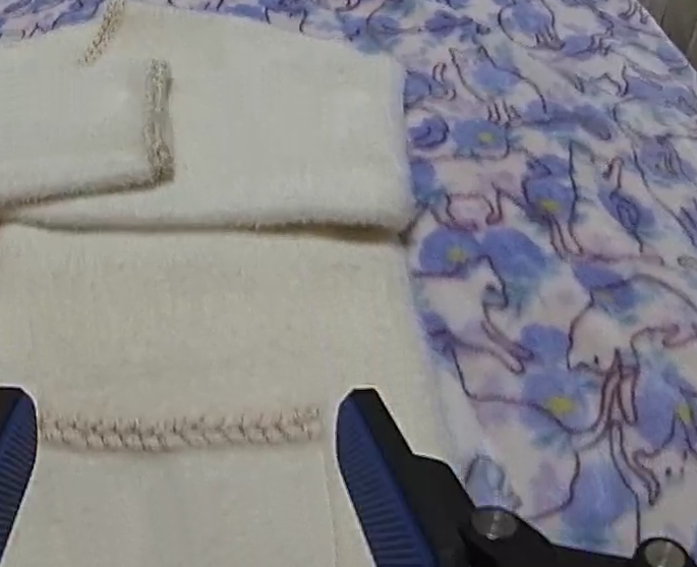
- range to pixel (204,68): 47.4 cm
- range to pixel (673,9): 106.0 cm
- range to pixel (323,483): 27.7 cm
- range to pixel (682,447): 30.9 cm
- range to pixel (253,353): 31.6 cm
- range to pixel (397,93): 45.5 cm
